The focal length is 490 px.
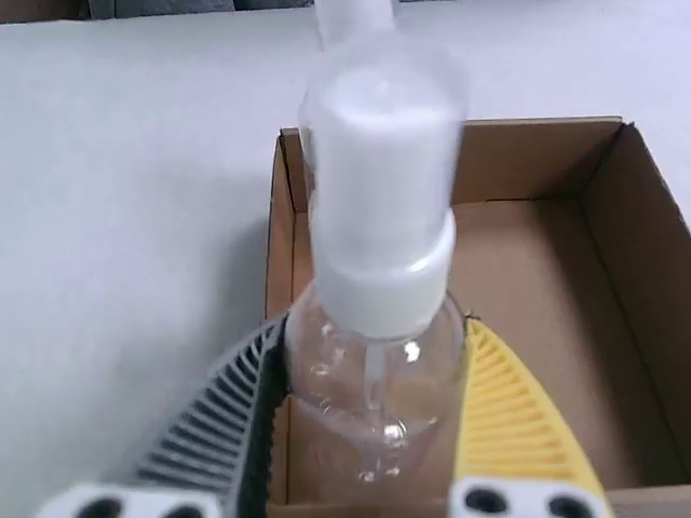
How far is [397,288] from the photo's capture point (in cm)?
9.5

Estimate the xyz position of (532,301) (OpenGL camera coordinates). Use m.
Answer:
(0.089, -0.019, -0.232)

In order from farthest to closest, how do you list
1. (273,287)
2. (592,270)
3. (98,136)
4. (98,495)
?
(98,136) → (592,270) → (273,287) → (98,495)

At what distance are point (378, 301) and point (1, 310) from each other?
232 mm

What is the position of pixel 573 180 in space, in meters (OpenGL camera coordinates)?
(0.120, 0.043, -0.259)

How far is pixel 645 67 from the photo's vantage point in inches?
13.48

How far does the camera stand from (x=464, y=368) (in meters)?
0.11

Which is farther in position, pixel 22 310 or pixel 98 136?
pixel 98 136

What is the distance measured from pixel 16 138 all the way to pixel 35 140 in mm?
14

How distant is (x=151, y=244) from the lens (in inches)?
10.48

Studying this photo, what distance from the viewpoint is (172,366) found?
22.1 cm

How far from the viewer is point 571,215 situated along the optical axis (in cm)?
26.3

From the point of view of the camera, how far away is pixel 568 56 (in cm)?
35.4

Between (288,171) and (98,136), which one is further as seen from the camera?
(98,136)

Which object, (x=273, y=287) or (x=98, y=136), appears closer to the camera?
(x=273, y=287)

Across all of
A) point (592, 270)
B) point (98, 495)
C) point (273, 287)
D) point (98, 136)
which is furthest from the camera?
point (98, 136)

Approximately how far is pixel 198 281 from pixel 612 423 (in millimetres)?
199

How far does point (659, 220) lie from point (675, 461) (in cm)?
9.7

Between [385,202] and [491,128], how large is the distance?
0.563ft

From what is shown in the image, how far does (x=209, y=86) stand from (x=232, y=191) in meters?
0.11

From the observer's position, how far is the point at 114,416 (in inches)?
8.21

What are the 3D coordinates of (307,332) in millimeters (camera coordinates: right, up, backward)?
(-9, -16, -112)

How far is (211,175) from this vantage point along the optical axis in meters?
0.30
